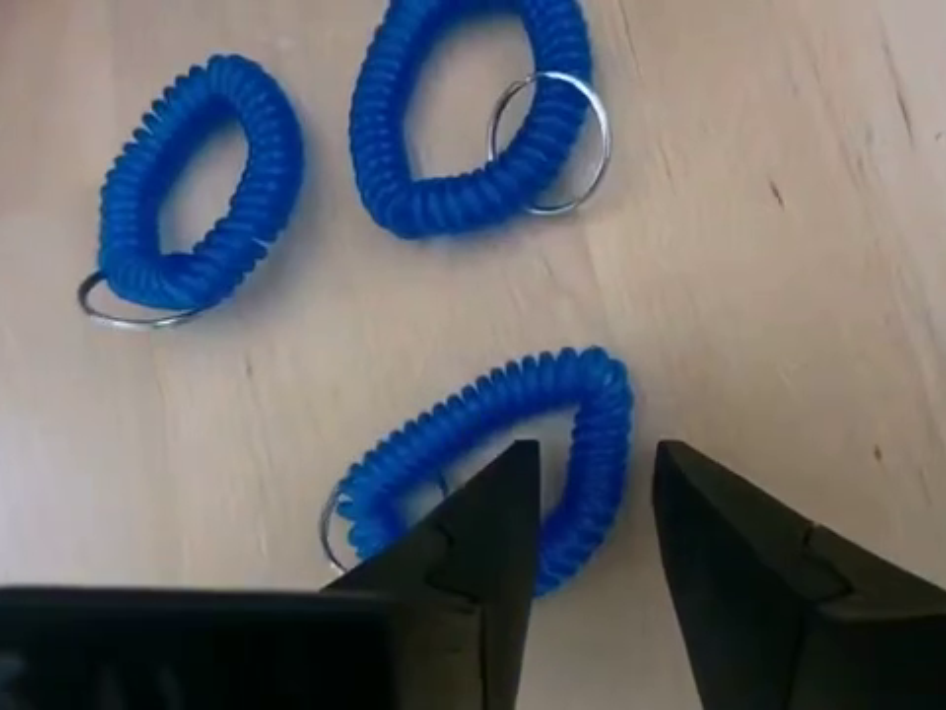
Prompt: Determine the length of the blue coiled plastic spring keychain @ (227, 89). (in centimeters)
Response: 6.2 cm

